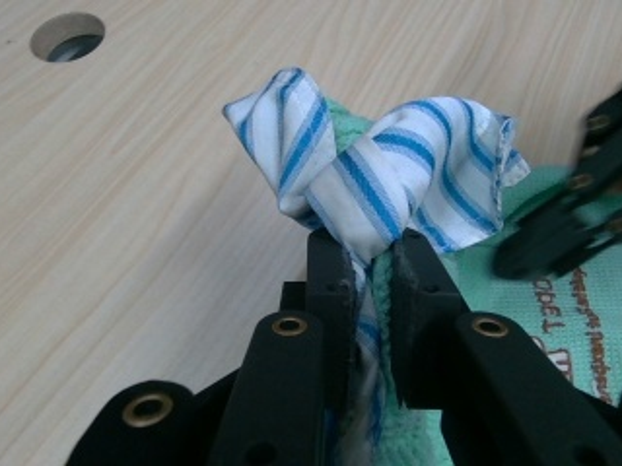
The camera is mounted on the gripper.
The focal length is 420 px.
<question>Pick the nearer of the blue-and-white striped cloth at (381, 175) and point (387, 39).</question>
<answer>Pretty sure it's the blue-and-white striped cloth at (381, 175).</answer>
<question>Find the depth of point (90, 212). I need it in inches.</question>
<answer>9.1 inches from the camera.</answer>
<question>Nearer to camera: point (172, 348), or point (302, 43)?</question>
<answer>Point (172, 348) is nearer the lens.</answer>
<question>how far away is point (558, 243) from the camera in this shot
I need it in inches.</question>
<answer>Estimated at 6.3 inches.</answer>
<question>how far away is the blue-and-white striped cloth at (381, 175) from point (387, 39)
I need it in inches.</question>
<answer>8.9 inches</answer>
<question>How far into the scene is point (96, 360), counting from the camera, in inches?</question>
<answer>It's 7.7 inches away.</answer>
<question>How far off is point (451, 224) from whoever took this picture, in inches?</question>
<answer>That's 5.0 inches.</answer>
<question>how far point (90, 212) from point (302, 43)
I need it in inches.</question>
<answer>About 6.7 inches apart.</answer>
